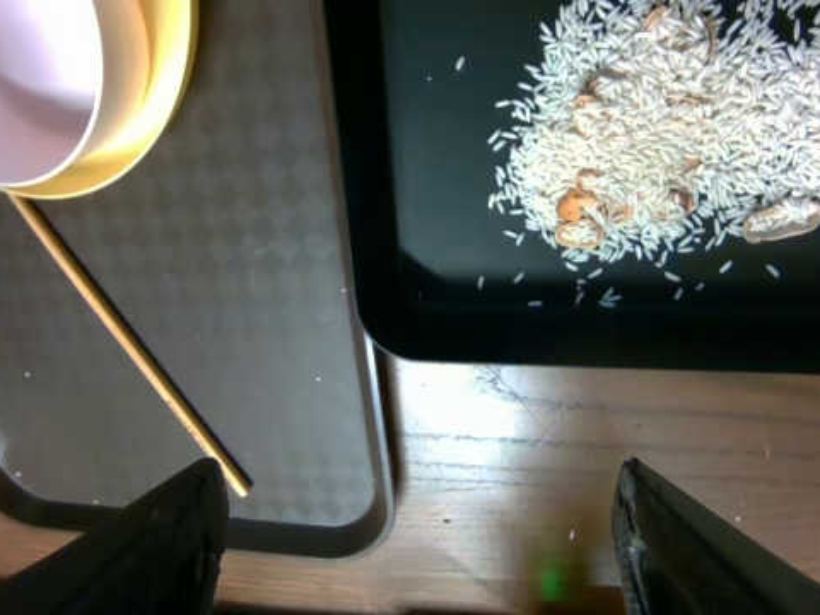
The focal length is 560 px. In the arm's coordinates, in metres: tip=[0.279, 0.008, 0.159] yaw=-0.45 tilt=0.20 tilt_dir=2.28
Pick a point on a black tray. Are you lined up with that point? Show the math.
Black tray: pixel (796, 323)
Going straight down, the gripper lands at: (485, 257)
Error right in the picture ≈ 0.131 m
Error up in the picture ≈ -0.019 m
Picture right, in the arm's axes = (cos(yaw), sin(yaw)) = (cos(-0.45), sin(-0.45)) = (0.900, -0.435)
Picture up, in the arm's axes = (-sin(yaw), cos(yaw)) = (0.435, 0.900)
Move = error right × picture right + error up × picture up = 0.131 × (0.900, -0.435) + (-0.019) × (0.435, 0.900) = (0.110, -0.074) m
New position = tip + move = (0.279, 0.008) + (0.110, -0.074) = (0.389, -0.066) m
Distance to move = √(0.110² + (-0.074)²) = 0.133 m
Lined up (within 0.02 m)? 0.133 ≥ 0.02, so no
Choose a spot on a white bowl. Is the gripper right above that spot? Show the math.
White bowl: pixel (11, 77)
Going straight down, the gripper lands at: (485, 257)
Error right in the picture ≈ -0.229 m
Error up in the picture ≈ 0.077 m
Picture right, in the arm's axes = (cos(yaw), sin(yaw)) = (cos(-0.45), sin(-0.45)) = (0.900, -0.435)
Picture up, in the arm's axes = (-sin(yaw), cos(yaw)) = (0.435, 0.900)
Move = error right × picture right + error up × picture up = -0.229 × (0.900, -0.435) + 0.077 × (0.435, 0.900) = (-0.173, 0.169) m
New position = tip + move = (0.279, 0.008) + (-0.173, 0.169) = (0.106, 0.177) m
Distance to move = √((-0.173)² + 0.169²) = 0.242 m
Lined up (within 0.02 m)? 0.242 ≥ 0.02, so no
